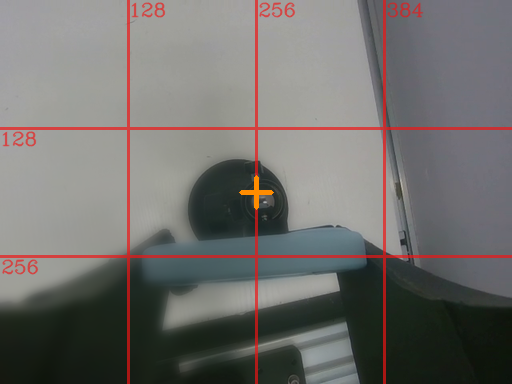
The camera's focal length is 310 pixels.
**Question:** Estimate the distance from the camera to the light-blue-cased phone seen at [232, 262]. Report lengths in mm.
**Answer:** Depth: 103 millimetres.

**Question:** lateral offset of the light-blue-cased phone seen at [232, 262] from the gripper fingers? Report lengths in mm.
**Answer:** About 7 millimetres to the left, I think.

